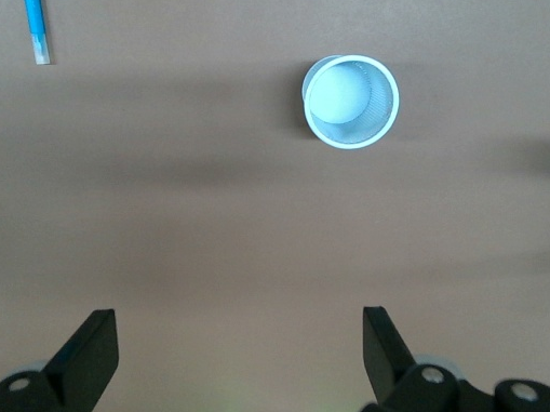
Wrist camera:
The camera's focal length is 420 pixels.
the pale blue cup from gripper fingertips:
366 mm.
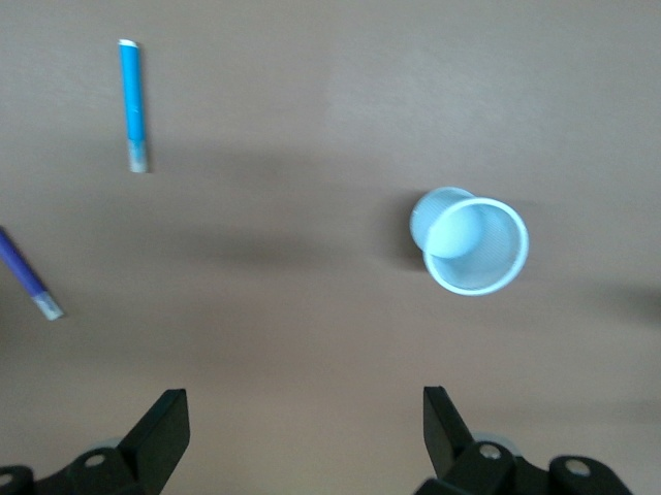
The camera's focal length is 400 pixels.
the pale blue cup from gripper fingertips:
332 mm.
